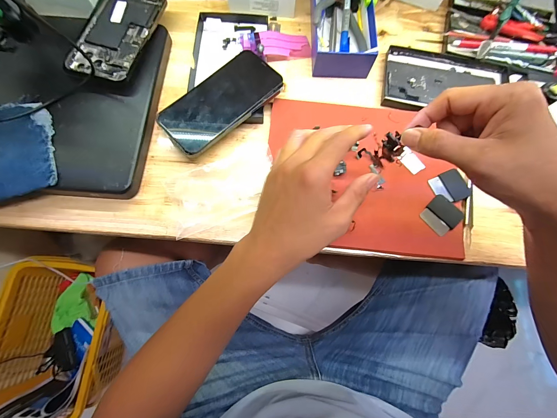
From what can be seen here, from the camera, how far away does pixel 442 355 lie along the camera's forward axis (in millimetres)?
401

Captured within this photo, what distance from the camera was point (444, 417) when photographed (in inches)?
34.33

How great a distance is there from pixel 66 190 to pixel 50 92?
0.137 metres

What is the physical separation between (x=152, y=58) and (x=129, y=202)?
193mm

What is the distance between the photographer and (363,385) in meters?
0.384

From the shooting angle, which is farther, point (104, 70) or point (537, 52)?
point (537, 52)

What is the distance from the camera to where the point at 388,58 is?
0.369m

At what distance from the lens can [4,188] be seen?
0.279m

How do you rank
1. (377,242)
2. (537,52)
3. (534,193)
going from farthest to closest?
(537,52), (377,242), (534,193)

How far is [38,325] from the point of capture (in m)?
0.678

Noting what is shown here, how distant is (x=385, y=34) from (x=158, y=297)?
0.554 m

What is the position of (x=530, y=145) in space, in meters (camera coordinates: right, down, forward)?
(0.176, -0.044, 0.174)

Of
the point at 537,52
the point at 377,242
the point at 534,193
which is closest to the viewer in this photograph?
the point at 534,193

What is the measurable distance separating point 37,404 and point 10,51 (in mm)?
754

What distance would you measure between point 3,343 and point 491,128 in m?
0.986

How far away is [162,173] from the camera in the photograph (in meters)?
0.320

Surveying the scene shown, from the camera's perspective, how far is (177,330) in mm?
228

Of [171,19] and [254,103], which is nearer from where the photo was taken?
[254,103]

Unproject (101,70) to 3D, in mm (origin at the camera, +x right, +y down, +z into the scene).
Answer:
(-220, -172, 311)

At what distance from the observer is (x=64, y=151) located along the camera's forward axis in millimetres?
301

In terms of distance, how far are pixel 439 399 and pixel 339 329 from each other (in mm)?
174

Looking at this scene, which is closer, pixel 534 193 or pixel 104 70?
pixel 534 193

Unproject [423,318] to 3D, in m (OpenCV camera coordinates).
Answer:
(0.244, 0.184, 0.423)
